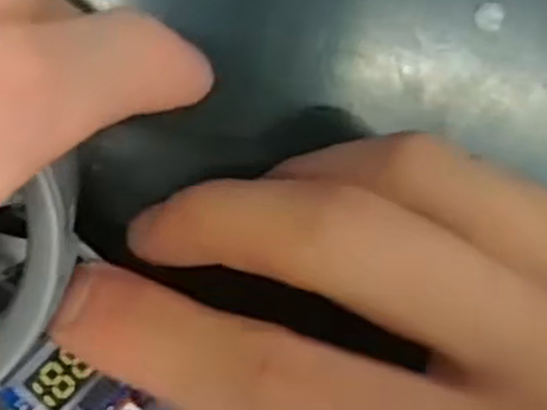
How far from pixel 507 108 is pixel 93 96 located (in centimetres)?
11.5

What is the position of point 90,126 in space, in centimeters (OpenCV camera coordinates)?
(-2.3, -1.0, 10.4)

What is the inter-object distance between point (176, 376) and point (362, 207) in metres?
0.039

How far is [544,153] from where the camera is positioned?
0.193m

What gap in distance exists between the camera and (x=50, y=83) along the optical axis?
0.096 m

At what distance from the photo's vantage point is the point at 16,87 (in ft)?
0.305

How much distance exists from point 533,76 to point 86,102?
121 millimetres

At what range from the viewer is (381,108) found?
0.200 metres

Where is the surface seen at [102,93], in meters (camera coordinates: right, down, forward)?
(-0.022, -0.014, 0.104)

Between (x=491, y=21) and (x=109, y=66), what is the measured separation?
0.357 ft

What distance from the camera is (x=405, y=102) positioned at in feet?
0.647

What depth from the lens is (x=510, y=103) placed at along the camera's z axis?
18.8 cm

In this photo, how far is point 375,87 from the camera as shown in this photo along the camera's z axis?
199mm

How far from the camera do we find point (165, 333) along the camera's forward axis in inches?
5.27

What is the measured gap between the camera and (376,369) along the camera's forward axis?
12.8 centimetres

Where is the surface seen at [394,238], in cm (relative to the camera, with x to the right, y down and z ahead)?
(1.9, 0.5, 13.2)
